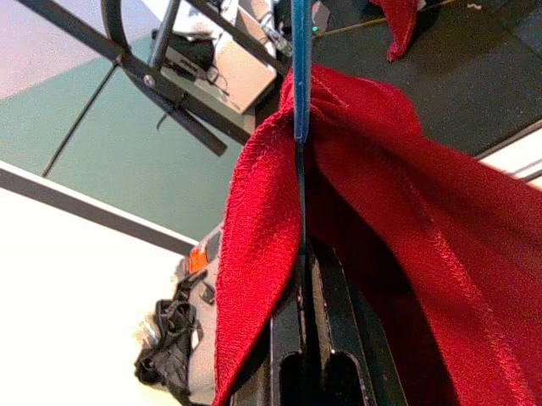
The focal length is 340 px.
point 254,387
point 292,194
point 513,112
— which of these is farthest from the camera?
point 513,112

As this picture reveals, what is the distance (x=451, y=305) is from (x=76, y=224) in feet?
3.96

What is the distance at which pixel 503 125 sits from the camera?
0.91m

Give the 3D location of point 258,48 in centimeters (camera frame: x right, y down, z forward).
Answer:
(-2.7, -30.5, 69.1)

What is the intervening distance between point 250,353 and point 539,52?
117.9cm

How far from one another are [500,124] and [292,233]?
1055 millimetres

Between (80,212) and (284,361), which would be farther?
(80,212)

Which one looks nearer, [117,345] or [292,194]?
[292,194]

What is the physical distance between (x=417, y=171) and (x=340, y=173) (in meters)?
0.02

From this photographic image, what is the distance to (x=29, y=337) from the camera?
33.97 inches

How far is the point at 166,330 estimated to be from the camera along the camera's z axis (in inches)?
40.30

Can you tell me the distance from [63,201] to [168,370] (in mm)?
626

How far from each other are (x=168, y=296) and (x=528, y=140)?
114.5 cm

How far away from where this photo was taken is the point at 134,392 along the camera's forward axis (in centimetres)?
95.8

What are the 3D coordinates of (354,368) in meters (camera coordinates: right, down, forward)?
(0.015, 0.031, 0.062)

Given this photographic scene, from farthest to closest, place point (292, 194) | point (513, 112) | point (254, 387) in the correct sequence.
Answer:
point (513, 112), point (292, 194), point (254, 387)

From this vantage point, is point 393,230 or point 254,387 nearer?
point 254,387

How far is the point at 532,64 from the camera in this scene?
907mm

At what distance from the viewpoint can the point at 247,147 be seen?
8.8 centimetres

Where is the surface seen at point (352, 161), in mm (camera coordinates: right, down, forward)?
(23, -10, 95)

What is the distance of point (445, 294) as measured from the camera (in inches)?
3.27

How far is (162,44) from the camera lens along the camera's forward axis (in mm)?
438

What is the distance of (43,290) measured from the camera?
0.93 meters
